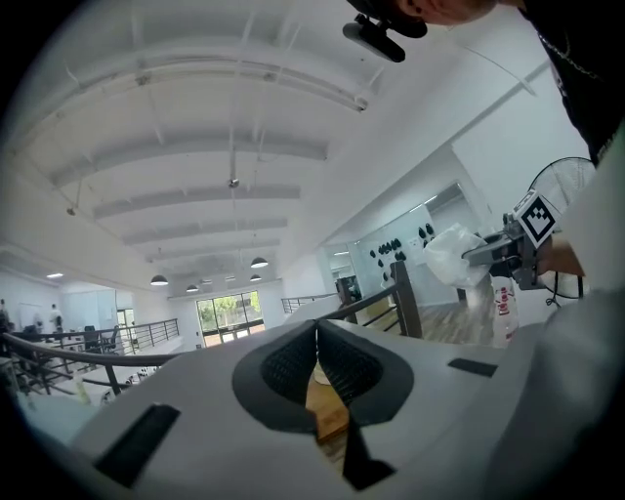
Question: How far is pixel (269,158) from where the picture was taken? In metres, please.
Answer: 2.423 metres.

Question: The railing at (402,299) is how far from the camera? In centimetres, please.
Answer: 159.4 centimetres.

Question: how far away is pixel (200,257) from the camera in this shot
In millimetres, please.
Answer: 5190 millimetres.

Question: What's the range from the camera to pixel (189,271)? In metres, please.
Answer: 5.577 metres.

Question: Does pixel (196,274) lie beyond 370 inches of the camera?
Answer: No.

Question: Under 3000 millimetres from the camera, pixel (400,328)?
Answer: Yes.

